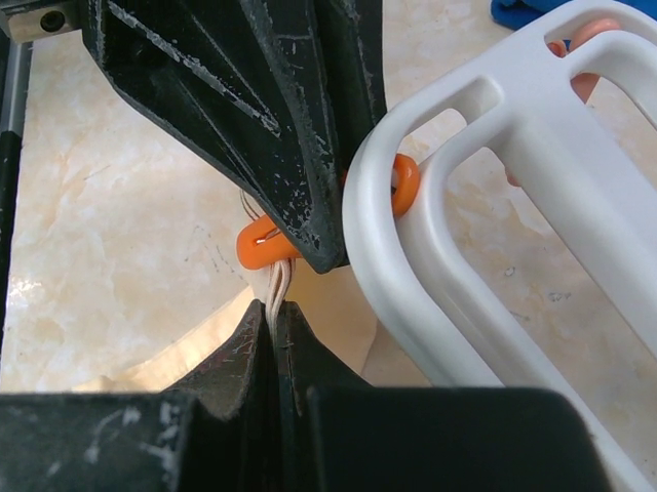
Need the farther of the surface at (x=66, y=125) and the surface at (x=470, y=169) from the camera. the surface at (x=66, y=125)
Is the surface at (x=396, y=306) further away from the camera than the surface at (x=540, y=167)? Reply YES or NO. NO
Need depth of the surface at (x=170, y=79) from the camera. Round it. around 11 cm
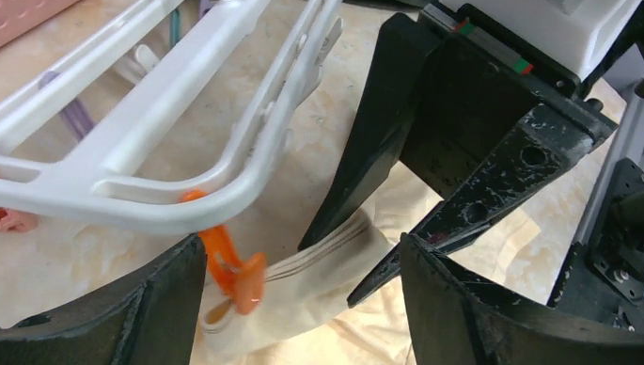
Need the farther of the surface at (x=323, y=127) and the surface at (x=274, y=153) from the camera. the surface at (x=323, y=127)
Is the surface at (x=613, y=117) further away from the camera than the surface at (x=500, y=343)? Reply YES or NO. YES
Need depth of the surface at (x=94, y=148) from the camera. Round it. around 15 cm
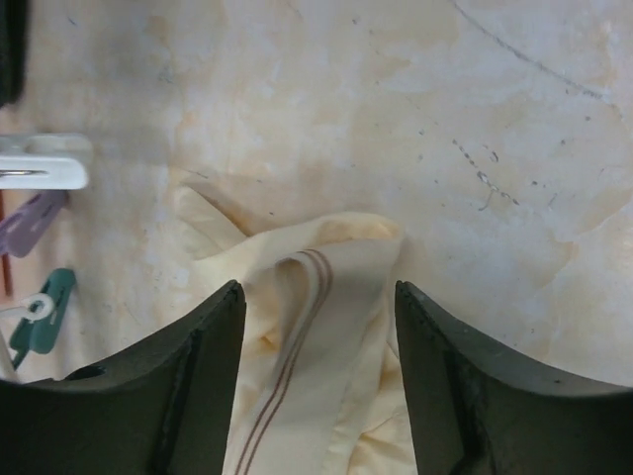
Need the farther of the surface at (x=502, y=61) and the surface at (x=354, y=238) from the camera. the surface at (x=354, y=238)
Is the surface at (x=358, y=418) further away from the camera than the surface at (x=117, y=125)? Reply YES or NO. NO
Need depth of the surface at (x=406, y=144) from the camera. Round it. around 17 cm
